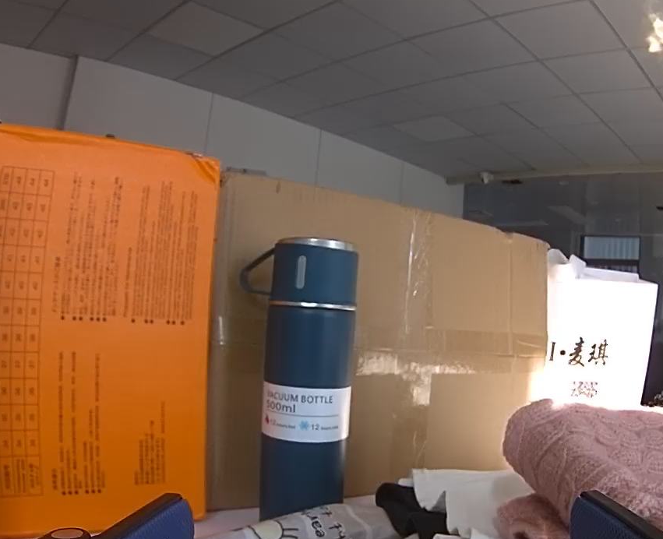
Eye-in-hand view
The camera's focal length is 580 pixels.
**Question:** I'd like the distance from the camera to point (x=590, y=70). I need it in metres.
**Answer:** 3.395

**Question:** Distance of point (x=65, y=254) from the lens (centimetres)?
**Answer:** 38.1

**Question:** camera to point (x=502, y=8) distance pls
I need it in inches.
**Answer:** 114.6

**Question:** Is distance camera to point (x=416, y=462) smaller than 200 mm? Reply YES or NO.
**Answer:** NO.

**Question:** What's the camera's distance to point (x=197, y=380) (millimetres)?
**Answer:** 434

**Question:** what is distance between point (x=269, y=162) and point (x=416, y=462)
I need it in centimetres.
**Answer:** 448.2

